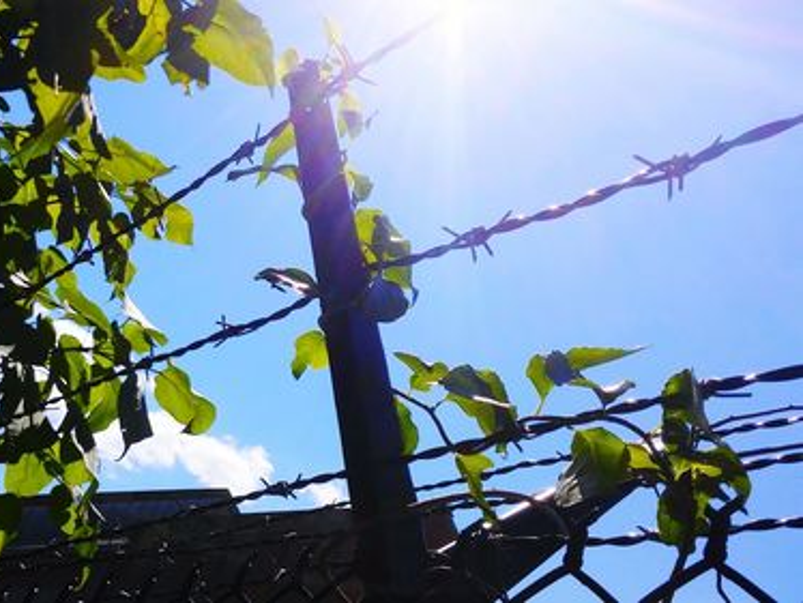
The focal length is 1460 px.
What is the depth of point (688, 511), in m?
0.948
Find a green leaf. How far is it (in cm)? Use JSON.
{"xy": [574, 370], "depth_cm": 97.5}
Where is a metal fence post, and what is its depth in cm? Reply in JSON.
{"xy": [355, 355], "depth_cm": 108.9}
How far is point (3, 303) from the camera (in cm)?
135.2
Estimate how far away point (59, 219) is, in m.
1.571
